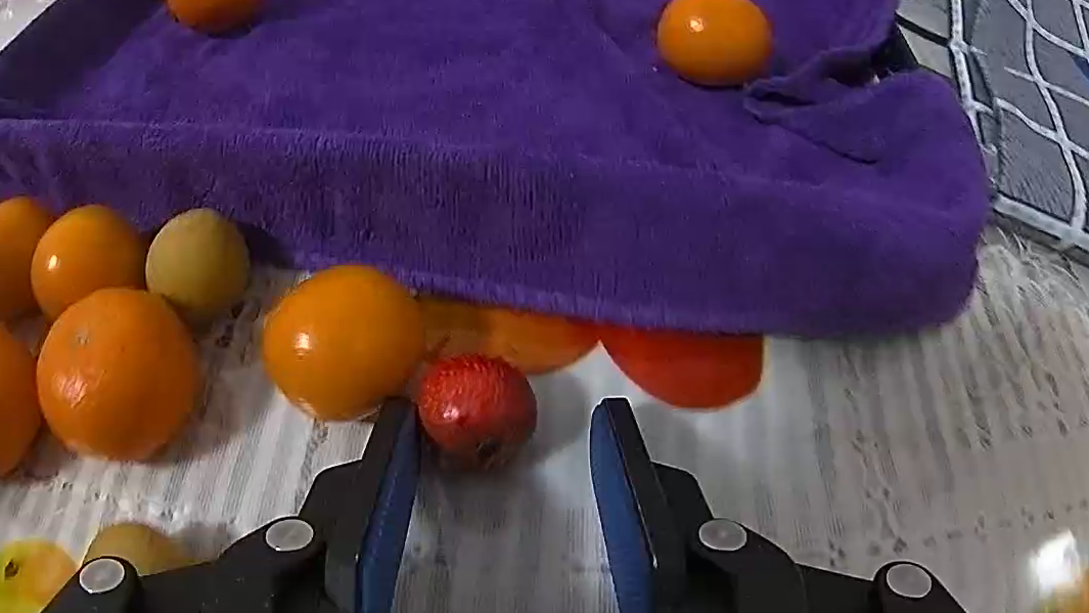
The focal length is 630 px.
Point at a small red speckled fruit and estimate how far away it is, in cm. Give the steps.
Location: (479, 410)
Edge pixels: (418, 411), (537, 411)
Apparent size = 537 - 418 = 119 px
Actual size ≈ 2.1 cm
Distance = focal length × actual size / apparent size = 630 × 2.1 / 119 = 11.1 cm
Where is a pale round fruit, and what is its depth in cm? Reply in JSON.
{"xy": [199, 254], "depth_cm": 13.5}
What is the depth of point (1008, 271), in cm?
14.3
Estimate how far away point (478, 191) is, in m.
0.128
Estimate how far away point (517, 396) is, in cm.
11.1
